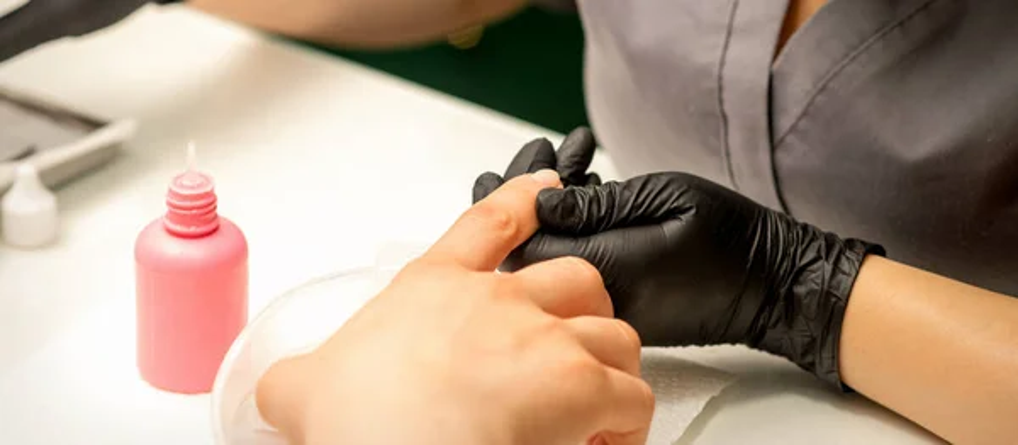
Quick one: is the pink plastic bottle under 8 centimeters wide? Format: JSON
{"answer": true}
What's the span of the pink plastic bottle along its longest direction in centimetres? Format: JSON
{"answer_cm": 11.4}
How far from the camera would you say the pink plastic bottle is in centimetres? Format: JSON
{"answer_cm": 82.8}
